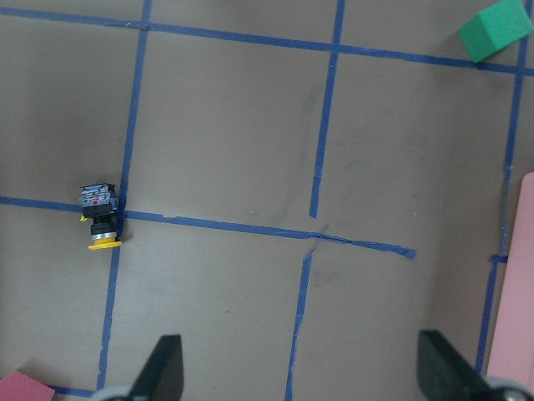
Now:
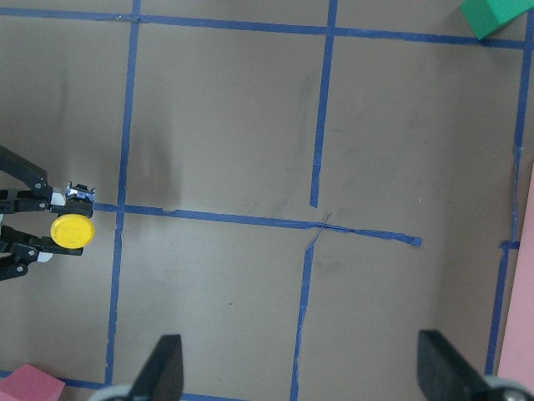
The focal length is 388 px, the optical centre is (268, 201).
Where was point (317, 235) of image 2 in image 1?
[315, 245]
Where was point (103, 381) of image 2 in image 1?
[94, 388]
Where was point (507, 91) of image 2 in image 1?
[499, 113]
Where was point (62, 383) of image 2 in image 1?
[52, 391]
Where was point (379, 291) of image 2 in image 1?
[374, 302]
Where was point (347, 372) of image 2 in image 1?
[341, 381]
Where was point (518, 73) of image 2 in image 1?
[509, 96]
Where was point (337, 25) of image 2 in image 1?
[341, 42]
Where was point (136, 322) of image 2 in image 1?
[131, 328]
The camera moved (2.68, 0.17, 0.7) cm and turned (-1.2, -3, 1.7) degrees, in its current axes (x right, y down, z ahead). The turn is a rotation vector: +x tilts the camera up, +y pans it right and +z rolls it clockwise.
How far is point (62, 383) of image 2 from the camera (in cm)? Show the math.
In image 1: (52, 391)
Lens distortion: small
Without the rotation = (52, 391) rotated by (1.2, 3, -1.7) degrees = (85, 382)
Parallax in x = 85 - 62 = 23 px
Pixels from centre = 85 - 268 = -183 px
Depth = (focal length · move right - pixels from centre · move ahead) / parallax = (388 · 2.68 - (-183) · 0.7) / 23 = (1039.84 - (-128.1)) / 23 = 1167.94 / 23 = 50.8 cm
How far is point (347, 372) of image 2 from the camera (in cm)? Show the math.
In image 1: (341, 381)
Lens distortion: small
Without the rotation = (341, 381) rotated by (1.2, 3, -1.7) degrees = (367, 371)
Parallax in x = 367 - 347 = 20 px
Pixels from centre = 367 - 268 = 99 px
Depth = (focal length · move right - pixels from centre · move ahead) / parallax = (388 · 2.68 - 99 · 0.7) / 20 = (1039.84 - 69.3) / 20 = 970.54 / 20 = 48.5 cm
